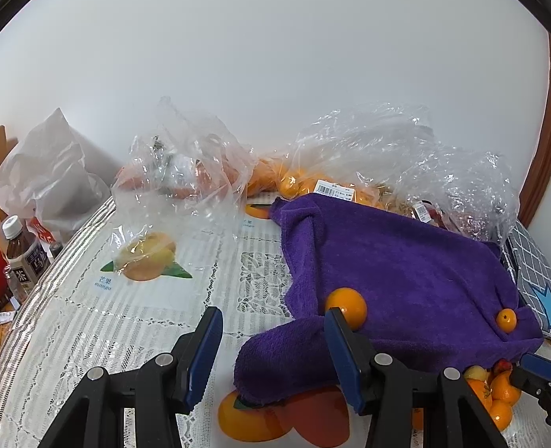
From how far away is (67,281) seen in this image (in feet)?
0.527

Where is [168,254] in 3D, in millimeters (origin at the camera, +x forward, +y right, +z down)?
(217, -103, 28)

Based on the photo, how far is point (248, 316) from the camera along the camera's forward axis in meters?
0.177

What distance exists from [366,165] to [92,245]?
1.331ft

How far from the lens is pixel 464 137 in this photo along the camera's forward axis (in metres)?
0.394

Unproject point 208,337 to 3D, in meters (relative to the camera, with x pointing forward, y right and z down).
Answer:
(0.088, -0.027, 0.045)

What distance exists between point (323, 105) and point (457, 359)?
1.312 ft

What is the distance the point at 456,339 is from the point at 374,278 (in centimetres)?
11.3

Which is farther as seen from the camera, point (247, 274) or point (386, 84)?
point (386, 84)

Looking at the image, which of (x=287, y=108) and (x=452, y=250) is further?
(x=287, y=108)

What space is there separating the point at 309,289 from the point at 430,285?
0.179 m

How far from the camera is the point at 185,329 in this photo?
0.506 ft

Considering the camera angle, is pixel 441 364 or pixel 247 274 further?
pixel 247 274

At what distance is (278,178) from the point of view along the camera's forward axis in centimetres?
36.7

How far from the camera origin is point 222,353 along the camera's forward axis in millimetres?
145

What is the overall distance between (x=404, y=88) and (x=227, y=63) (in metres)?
0.316

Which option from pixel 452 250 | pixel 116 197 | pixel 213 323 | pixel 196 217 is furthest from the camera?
pixel 452 250

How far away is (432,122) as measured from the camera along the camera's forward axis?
1.267ft

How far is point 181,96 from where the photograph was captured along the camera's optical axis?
36.6cm

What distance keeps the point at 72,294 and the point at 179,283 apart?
0.105 metres

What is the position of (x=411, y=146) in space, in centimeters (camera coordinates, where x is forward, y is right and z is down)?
(38.1, 24.5, -14.8)

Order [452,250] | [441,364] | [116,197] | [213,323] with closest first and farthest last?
[213,323] → [441,364] → [116,197] → [452,250]

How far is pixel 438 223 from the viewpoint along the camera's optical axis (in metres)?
0.343
